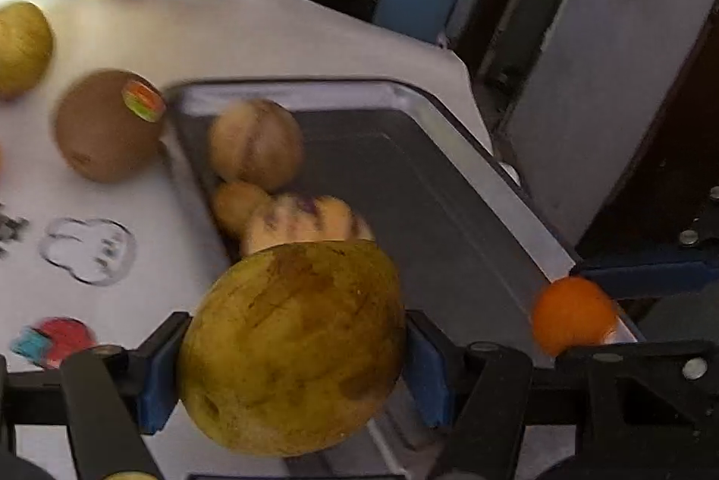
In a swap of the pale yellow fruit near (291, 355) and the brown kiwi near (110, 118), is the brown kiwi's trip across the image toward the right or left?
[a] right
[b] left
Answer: a
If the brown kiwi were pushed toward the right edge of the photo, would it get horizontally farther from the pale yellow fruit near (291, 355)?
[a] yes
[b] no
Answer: b
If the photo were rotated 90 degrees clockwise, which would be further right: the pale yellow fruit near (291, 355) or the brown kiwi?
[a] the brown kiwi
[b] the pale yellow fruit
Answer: a
